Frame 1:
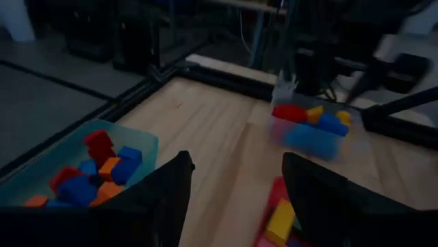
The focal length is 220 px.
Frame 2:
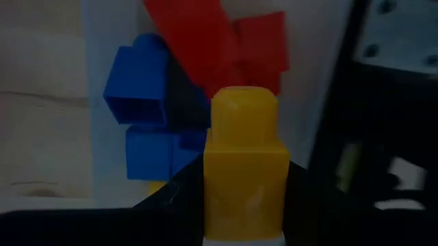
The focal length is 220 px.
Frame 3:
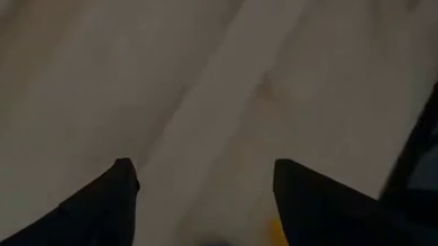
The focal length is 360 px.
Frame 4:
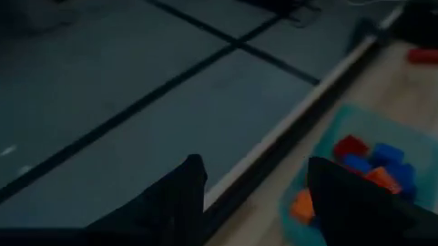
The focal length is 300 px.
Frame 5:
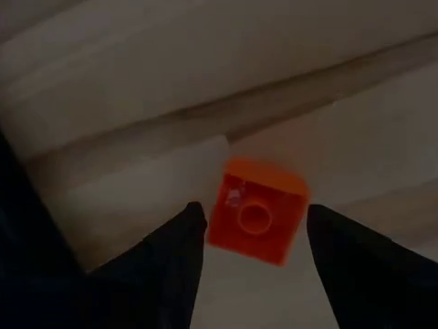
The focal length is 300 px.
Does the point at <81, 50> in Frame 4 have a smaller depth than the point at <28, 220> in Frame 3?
no
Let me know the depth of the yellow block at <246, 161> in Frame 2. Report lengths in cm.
around 8 centimeters
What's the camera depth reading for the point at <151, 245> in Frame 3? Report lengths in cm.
around 27 centimeters
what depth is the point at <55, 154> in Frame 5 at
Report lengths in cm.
around 14 centimeters
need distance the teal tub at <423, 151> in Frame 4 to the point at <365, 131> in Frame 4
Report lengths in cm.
around 7 centimeters
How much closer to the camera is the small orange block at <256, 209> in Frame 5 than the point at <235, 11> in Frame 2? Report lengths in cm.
7 centimeters
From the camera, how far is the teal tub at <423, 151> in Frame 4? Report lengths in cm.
around 33 centimeters
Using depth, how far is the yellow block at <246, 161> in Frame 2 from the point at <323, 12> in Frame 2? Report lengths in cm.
around 16 centimeters
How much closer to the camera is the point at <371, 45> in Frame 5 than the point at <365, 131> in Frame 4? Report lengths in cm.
27 centimeters
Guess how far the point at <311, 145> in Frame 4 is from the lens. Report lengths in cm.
around 40 centimeters
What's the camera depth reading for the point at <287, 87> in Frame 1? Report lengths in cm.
around 61 centimeters
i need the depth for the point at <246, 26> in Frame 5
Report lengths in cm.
around 11 centimeters
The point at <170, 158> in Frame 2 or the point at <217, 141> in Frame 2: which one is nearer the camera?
the point at <217, 141> in Frame 2
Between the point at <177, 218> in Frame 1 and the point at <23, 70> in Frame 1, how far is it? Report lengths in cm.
around 297 centimeters
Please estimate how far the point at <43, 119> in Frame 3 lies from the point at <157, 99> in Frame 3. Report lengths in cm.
around 8 centimeters
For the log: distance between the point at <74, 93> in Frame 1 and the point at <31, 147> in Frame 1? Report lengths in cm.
around 72 centimeters
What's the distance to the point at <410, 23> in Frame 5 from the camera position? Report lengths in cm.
around 10 centimeters
